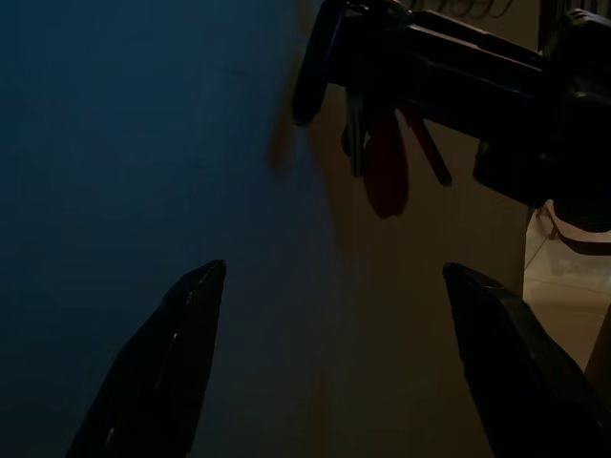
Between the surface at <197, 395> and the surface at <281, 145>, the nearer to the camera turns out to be the surface at <197, 395>.
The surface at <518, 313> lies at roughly 3.1 inches from the camera.
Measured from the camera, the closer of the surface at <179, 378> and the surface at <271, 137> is the surface at <179, 378>.
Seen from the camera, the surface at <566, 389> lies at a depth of 2.5 inches.
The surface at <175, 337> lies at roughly 2.9 inches from the camera.
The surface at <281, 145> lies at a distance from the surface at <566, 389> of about 5.9 inches.
